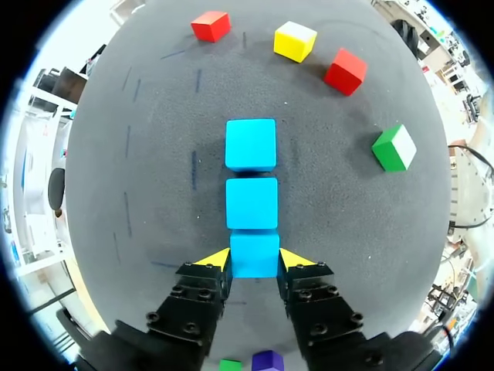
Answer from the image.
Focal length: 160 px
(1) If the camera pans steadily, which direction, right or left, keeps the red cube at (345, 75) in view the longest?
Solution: right
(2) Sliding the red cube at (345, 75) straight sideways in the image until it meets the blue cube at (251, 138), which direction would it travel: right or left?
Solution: left
